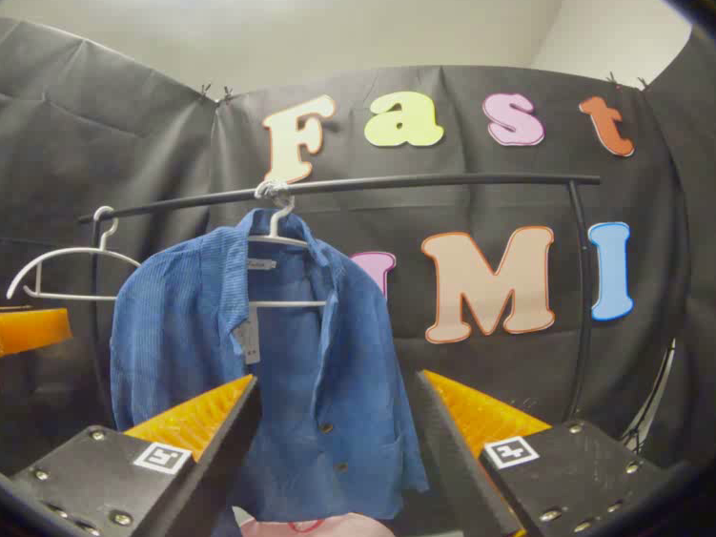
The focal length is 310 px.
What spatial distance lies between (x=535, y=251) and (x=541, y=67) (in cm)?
65.8

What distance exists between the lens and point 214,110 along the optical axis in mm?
716

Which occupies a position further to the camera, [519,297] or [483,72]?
[483,72]

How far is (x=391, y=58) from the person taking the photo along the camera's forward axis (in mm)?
642

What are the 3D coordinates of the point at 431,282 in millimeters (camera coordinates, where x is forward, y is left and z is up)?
(537, -132, -30)

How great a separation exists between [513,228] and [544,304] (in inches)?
6.73

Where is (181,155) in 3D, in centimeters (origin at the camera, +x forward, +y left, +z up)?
(64.6, 45.6, 32.9)

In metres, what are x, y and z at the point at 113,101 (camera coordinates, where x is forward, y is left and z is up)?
(0.437, 0.577, 0.446)

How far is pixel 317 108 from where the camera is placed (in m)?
0.620

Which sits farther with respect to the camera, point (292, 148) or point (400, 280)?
point (292, 148)

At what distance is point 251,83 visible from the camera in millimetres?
712

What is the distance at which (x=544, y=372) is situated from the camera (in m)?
0.476

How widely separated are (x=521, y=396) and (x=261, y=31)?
139.9cm

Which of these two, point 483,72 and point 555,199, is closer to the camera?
point 555,199

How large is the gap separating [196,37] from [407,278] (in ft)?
4.113

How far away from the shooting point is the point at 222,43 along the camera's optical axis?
73.3cm

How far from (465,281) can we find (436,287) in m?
0.055

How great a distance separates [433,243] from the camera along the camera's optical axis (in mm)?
540

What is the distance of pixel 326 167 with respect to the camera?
0.601 metres

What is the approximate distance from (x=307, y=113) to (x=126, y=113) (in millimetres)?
465

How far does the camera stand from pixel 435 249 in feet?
1.765
